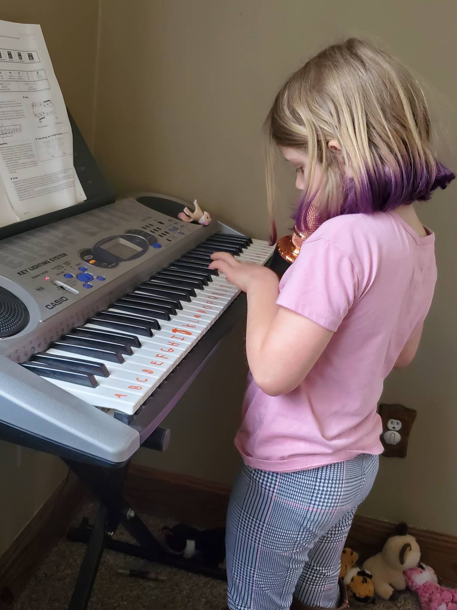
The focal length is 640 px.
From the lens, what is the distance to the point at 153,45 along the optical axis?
59.8 inches

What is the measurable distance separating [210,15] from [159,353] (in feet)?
3.18

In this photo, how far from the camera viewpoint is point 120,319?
0.93 meters

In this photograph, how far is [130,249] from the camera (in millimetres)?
1148

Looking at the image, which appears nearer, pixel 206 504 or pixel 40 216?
pixel 40 216

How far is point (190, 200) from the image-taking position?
5.23 ft

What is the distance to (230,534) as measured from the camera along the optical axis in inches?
39.1

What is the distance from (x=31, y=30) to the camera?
1.16 meters

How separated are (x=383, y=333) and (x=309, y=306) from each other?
0.15 metres

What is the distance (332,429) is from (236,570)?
0.91 feet

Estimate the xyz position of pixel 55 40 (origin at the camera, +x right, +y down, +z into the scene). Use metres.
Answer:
(-0.36, -0.55, 1.36)

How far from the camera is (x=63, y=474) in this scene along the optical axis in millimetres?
1709

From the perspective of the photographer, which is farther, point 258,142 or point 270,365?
point 258,142

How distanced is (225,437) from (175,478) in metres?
0.19

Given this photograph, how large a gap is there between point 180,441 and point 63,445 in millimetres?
1154

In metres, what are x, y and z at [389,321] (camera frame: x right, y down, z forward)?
(0.21, 0.02, 0.85)

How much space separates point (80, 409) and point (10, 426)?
0.24 ft

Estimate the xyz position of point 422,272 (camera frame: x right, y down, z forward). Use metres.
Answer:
(0.26, -0.04, 0.88)

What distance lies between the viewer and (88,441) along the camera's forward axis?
63 centimetres

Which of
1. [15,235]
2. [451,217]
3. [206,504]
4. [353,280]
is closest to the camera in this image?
[353,280]

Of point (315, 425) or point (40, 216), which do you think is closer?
point (315, 425)

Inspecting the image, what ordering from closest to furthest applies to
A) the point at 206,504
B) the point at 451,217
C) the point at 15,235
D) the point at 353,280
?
the point at 353,280
the point at 15,235
the point at 451,217
the point at 206,504

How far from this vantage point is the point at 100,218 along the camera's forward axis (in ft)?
4.05
